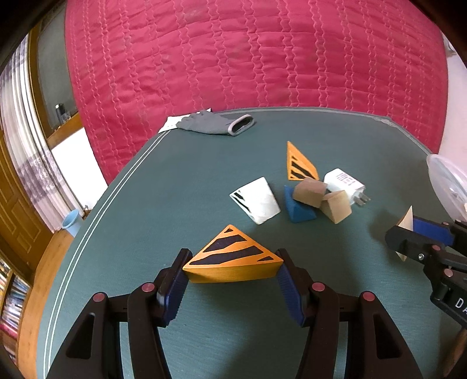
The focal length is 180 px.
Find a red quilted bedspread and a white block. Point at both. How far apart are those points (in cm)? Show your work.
Red quilted bedspread: pixel (145, 62), depth: about 38.9 cm
White block: pixel (255, 198), depth: about 17.6 cm
Offset in the image plane: about 54.8 cm
Depth offset = 38.9 - 17.6 = 21.3 cm
Total distance = sqrt(offset in the image plane^2 + depth offset^2) = sqrt(54.8^2 + 21.3^2) = 58.8 cm
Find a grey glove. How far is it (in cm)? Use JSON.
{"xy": [208, 123], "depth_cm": 37.4}
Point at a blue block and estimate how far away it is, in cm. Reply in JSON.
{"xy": [300, 212], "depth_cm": 16.0}
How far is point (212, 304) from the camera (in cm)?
12.4
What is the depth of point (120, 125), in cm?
53.0
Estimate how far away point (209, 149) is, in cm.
31.3
